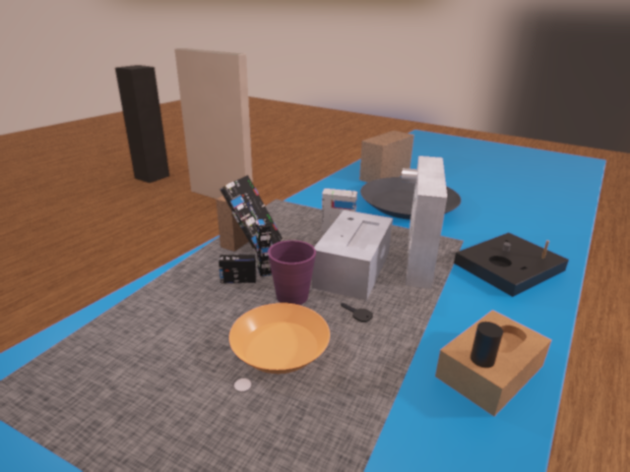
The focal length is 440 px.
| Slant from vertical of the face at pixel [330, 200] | 0 deg |
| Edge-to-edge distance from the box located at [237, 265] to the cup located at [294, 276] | 1.6 inches |
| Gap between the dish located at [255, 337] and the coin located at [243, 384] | 0.6 inches |
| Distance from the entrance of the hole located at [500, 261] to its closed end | 0.4 inches |
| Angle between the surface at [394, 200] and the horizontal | 0 deg |
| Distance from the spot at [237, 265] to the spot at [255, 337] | 5.8 inches |
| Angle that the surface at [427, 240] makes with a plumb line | 0 deg |
